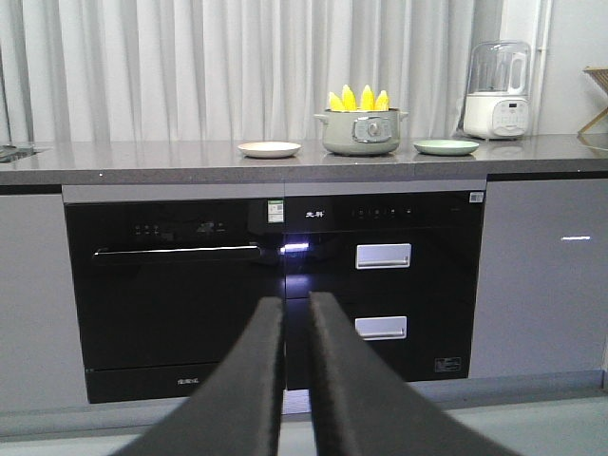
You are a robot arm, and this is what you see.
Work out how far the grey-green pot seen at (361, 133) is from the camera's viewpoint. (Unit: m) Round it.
1.38 m

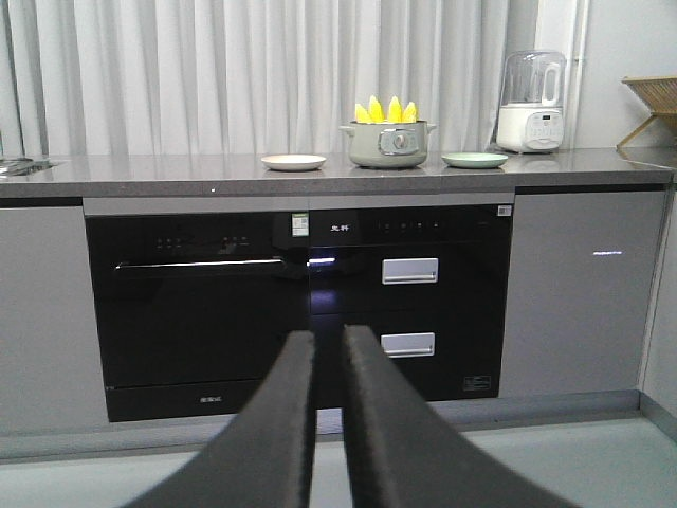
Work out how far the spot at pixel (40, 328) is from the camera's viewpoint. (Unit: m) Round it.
1.46 m

